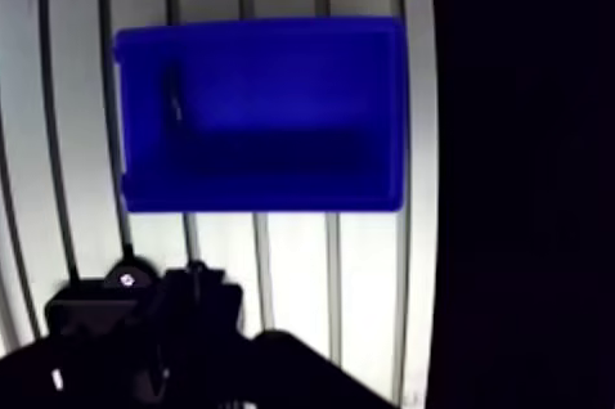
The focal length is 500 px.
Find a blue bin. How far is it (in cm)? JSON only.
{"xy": [264, 99], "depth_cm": 31.5}
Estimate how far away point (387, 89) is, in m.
0.255
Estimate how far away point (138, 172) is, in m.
0.297
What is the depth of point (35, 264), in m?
0.359
